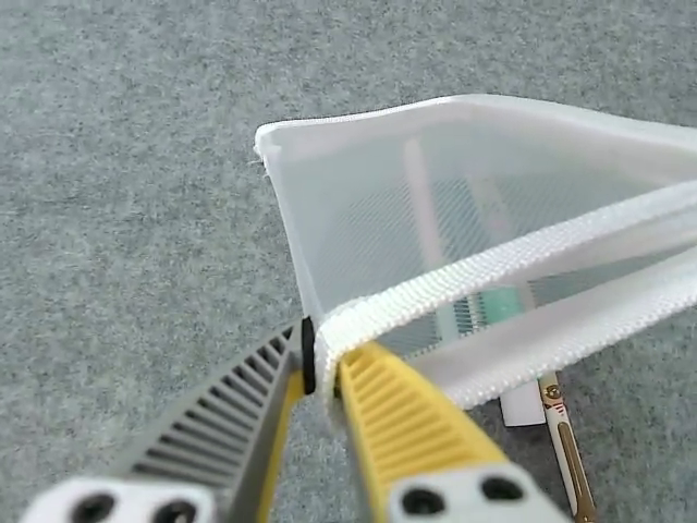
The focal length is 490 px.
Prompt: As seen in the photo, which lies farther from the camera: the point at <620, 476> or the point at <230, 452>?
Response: The point at <620, 476>.

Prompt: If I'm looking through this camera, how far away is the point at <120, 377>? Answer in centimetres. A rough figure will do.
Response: 25 centimetres.

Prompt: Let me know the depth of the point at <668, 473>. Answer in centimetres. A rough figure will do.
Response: 25 centimetres.

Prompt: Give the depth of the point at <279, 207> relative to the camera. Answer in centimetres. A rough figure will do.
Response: 28 centimetres.

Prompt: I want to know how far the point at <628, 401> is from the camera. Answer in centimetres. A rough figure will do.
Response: 26 centimetres.

